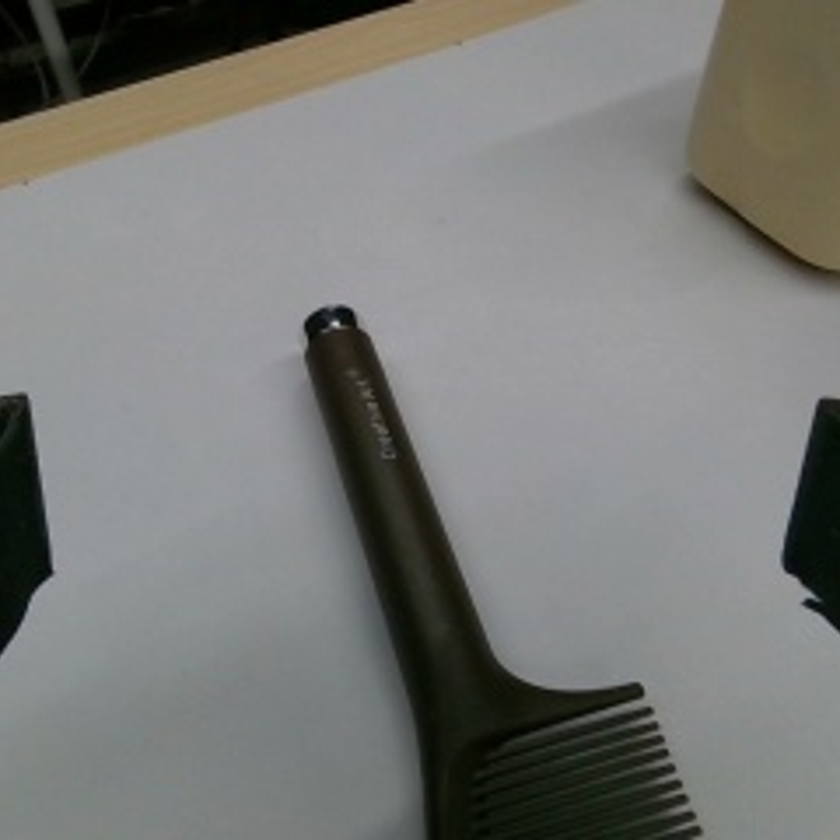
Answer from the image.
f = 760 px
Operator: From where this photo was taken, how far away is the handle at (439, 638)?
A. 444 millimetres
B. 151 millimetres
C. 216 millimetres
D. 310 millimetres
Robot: B
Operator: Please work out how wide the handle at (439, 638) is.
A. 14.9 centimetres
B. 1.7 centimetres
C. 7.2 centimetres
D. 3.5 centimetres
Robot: B
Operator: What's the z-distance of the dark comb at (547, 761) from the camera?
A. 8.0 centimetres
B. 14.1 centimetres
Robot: B
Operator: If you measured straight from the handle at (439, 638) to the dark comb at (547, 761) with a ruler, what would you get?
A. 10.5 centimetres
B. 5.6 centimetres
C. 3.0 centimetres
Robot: C
